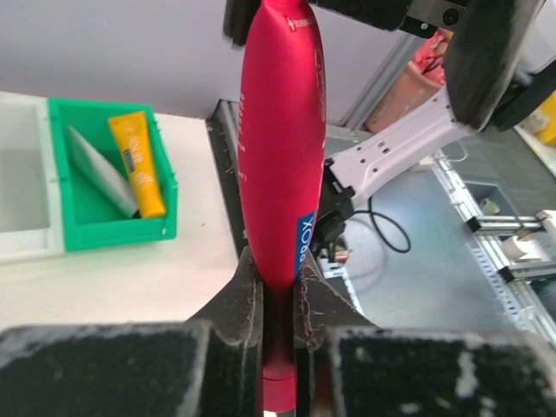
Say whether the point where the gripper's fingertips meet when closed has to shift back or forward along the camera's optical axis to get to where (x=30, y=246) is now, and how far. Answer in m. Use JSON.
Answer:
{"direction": "forward", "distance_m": 0.225}

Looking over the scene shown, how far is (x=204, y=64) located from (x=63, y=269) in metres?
0.403

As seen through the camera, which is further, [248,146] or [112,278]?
[112,278]

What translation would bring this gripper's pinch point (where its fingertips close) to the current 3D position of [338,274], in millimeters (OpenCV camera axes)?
(93, 86, 435)

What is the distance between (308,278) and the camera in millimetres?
105

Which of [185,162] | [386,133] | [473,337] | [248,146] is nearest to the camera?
[473,337]

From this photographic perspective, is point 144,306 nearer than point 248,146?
No

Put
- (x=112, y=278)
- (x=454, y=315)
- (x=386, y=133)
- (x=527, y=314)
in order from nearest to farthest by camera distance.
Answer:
(x=112, y=278) → (x=386, y=133) → (x=454, y=315) → (x=527, y=314)

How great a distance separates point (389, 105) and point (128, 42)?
523mm

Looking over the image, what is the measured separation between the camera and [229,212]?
559mm

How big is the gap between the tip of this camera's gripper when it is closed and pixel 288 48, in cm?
9.0

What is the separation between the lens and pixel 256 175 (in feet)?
0.298

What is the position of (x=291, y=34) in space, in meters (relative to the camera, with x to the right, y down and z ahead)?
(0.003, -0.035, 0.075)

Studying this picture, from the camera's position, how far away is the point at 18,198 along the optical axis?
1.430 feet

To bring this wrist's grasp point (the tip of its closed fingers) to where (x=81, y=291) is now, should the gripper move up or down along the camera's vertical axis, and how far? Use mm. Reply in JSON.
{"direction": "down", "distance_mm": 71}

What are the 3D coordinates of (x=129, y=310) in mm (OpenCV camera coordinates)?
(-163, 113, 413)

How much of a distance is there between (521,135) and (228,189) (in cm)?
399.7

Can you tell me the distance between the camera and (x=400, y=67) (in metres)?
0.734

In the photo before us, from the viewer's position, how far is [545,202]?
289.2cm

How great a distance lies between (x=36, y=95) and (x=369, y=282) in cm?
60.4

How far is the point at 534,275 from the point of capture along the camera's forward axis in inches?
29.86

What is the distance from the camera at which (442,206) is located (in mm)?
805

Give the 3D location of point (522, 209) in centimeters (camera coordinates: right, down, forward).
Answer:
(175.9, 1.0, 263.3)

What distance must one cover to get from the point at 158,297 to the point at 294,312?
0.388 metres

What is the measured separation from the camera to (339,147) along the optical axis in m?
0.778

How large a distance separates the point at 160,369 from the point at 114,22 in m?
0.626

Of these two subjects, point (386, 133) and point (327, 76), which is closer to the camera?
point (386, 133)
